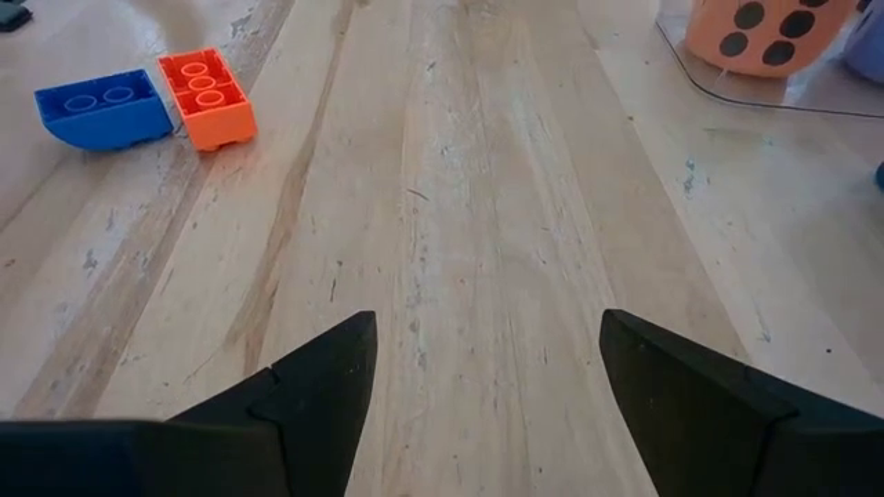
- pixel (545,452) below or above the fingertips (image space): below
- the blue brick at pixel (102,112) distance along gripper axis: 12 centimeters
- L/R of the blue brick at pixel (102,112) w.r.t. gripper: left
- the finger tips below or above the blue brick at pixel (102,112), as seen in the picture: below
